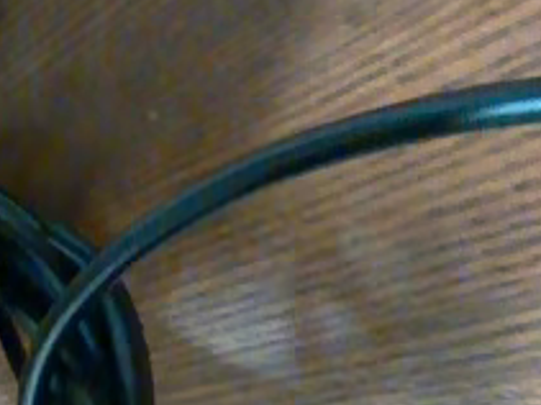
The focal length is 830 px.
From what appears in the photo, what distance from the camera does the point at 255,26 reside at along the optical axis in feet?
0.381

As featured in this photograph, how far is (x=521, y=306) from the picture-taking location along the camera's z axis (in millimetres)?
107

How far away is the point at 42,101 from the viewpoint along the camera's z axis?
14.0 centimetres

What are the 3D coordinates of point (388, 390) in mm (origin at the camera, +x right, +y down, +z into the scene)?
(16, 26, 119)

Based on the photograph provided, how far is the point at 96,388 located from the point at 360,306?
3.8cm

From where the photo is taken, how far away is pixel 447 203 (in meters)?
0.109

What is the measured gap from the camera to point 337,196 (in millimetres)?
116

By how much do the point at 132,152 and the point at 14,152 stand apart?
2.8 centimetres

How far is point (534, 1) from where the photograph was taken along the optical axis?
0.323 ft

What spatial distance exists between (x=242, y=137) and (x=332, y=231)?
0.061 ft

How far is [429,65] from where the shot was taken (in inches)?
4.17

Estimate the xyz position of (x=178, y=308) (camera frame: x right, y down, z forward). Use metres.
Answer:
(-0.015, 0.017, 0.135)

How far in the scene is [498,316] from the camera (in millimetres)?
109

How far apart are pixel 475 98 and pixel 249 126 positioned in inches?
1.27

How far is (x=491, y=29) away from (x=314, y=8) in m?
0.022

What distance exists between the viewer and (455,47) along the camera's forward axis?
104 mm

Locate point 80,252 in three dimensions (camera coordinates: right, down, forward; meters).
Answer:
(-0.031, 0.008, 0.132)

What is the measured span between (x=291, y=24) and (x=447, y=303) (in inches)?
1.64
